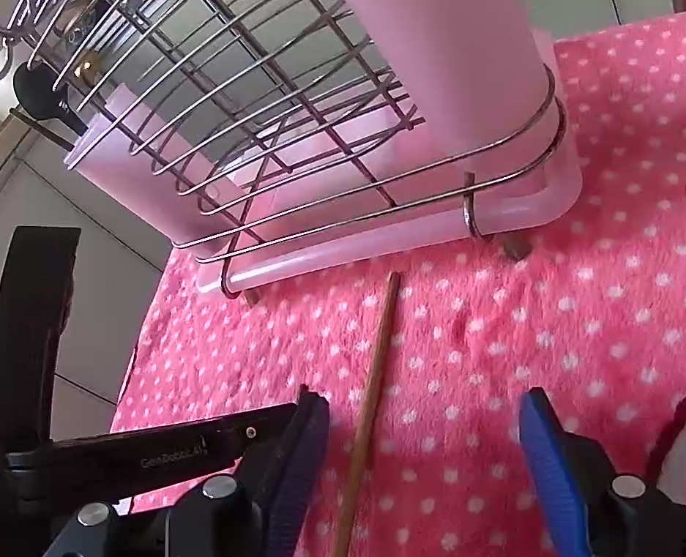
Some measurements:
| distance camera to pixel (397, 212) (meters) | 0.219 |
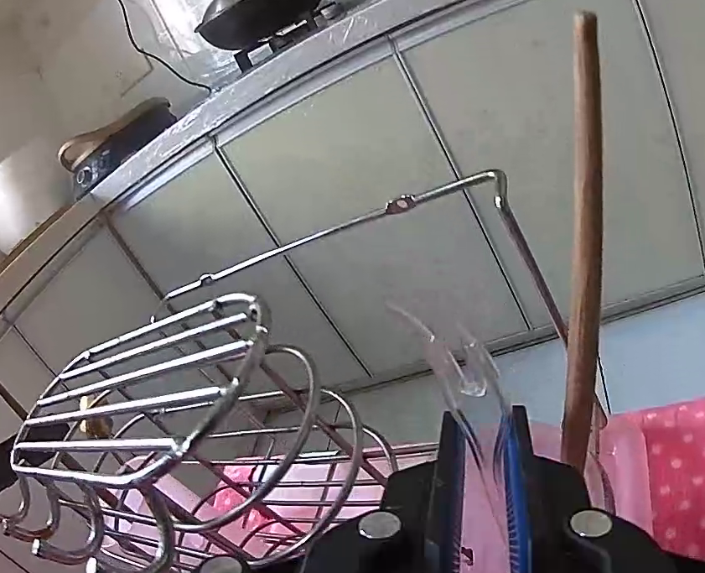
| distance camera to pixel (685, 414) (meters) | 0.261 |
